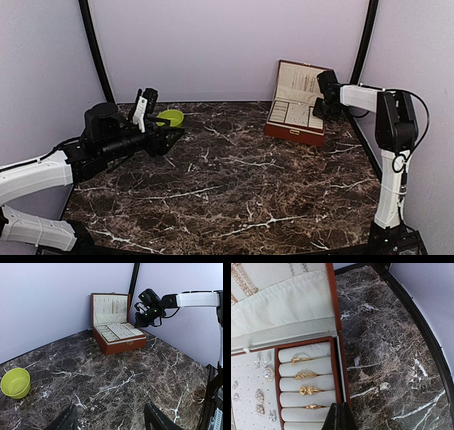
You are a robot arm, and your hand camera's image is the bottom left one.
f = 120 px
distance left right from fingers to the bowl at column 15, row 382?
0.330 m to the left.
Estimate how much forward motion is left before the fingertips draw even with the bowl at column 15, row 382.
Around 0.176 m.
